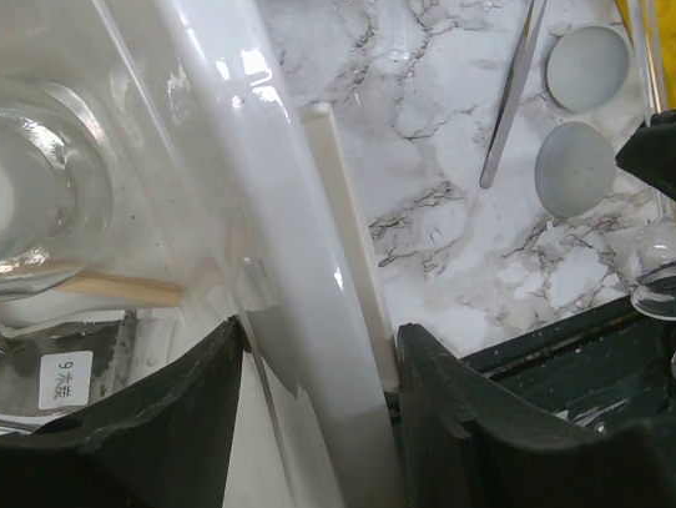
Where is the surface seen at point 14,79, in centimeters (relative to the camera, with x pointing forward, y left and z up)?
(20.3, 13.2, 7.1)

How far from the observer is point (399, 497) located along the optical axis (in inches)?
4.23

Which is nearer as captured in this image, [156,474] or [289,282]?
[156,474]

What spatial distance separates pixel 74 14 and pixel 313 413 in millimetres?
206

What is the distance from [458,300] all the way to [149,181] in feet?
0.650

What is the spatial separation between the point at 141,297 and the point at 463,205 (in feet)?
0.637

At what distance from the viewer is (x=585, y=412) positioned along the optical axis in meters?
0.380

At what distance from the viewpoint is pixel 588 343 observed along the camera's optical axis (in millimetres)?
371

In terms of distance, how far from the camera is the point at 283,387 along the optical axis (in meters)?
0.119

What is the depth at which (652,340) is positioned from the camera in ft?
1.304

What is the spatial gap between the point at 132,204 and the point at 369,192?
125 millimetres

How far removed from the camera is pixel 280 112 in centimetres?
8.3

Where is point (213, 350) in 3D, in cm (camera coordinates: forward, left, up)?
(11.3, 2.9, -2.2)

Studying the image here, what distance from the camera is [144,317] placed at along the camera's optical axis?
0.240 m

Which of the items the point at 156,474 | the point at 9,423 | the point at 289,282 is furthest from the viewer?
the point at 9,423

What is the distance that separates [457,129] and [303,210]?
23.2cm

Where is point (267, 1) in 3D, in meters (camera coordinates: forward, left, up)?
(0.245, 0.035, 0.124)

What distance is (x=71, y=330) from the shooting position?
0.227 m

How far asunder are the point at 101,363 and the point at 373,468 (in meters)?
0.171

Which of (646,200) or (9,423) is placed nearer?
(9,423)

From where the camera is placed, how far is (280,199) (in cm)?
8.7

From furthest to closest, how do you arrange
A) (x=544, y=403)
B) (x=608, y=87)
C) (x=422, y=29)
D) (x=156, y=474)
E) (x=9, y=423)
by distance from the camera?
(x=544, y=403), (x=608, y=87), (x=422, y=29), (x=9, y=423), (x=156, y=474)

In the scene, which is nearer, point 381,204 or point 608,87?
point 381,204
